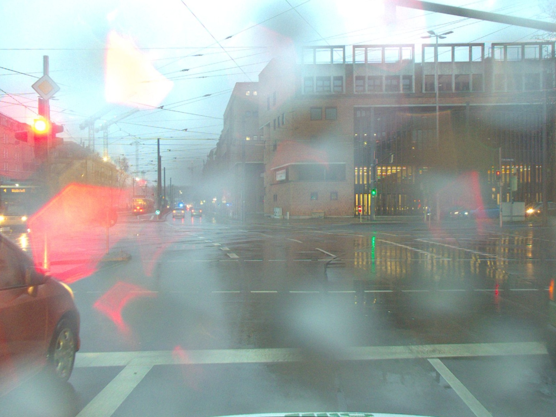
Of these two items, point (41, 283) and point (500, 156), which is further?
point (500, 156)

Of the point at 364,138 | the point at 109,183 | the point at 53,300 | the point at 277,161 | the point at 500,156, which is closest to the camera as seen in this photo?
the point at 53,300

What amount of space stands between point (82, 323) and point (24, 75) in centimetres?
879

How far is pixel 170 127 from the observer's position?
1298 centimetres

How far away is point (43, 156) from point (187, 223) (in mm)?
27218

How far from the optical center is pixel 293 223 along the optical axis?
68864mm

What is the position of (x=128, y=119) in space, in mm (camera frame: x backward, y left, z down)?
(-12929, 3406, -1949)

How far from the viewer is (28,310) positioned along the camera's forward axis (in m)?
4.05

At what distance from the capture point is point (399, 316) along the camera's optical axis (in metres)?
7.69

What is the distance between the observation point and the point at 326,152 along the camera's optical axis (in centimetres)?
6843

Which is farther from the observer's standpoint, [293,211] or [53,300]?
[293,211]

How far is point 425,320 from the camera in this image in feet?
24.7

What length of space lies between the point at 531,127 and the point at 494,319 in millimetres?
44290

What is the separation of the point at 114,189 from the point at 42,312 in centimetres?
905

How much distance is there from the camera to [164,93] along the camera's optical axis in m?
13.0

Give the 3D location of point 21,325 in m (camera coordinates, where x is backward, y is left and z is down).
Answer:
(-3.93, 1.76, 0.76)

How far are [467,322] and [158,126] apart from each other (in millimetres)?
8341

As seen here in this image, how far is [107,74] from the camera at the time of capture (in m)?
12.7

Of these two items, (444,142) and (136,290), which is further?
(444,142)

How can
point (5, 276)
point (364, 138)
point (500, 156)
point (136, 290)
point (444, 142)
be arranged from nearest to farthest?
point (5, 276) < point (136, 290) < point (500, 156) < point (444, 142) < point (364, 138)

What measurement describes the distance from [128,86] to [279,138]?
62.9 meters

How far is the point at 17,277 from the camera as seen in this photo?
4206mm

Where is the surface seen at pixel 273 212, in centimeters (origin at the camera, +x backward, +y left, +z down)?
(-7920, 62, 55)
